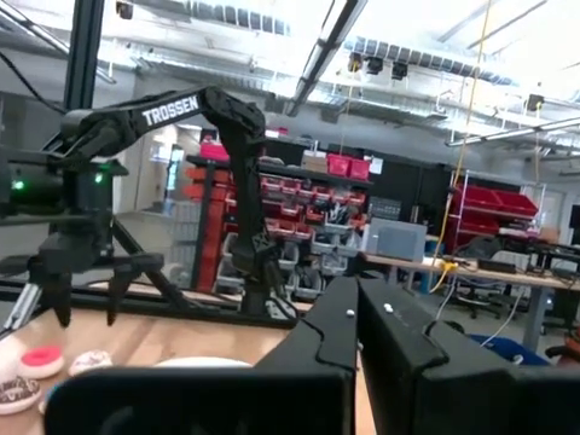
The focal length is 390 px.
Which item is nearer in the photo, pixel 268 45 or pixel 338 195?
pixel 338 195

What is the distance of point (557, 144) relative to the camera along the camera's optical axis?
14.527 ft

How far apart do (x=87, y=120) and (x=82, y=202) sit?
3.88 inches

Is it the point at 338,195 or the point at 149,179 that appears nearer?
the point at 338,195

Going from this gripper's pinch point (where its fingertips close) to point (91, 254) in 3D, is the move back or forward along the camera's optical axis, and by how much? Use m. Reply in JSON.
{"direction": "forward", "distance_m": 0.358}

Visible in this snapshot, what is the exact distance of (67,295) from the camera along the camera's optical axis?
0.515m

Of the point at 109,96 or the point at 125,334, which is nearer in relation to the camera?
the point at 125,334

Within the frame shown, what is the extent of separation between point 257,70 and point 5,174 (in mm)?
4361

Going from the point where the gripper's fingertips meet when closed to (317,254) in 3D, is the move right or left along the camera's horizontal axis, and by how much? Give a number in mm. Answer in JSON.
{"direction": "right", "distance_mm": 135}

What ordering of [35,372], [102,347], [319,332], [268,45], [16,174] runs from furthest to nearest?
[268,45]
[102,347]
[35,372]
[16,174]
[319,332]

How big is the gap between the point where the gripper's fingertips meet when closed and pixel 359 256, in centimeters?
214.5

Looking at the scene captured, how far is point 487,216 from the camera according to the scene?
354.3 centimetres

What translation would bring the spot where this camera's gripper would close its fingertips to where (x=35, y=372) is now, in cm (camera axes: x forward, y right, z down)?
(37.4, -32.0, 16.6)

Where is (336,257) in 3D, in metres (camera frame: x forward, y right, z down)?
(2.126, 0.258, 0.221)

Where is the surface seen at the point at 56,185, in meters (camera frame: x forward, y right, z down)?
(0.462, -0.265, -0.037)

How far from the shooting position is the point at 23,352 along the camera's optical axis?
53.4cm

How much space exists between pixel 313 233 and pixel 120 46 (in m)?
3.666

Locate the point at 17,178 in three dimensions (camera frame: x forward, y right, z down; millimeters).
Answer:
(433, -289, -42)

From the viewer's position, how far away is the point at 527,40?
3387mm

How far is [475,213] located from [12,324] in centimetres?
363.8

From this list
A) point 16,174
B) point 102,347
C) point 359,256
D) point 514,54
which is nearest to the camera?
point 16,174

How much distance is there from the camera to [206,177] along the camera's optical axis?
2.402 m

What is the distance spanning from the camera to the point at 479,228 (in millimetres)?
3525

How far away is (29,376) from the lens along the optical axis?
48.3 centimetres

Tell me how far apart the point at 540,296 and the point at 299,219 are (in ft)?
5.854

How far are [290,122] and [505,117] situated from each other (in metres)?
2.536

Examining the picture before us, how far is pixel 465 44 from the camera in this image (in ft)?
11.771
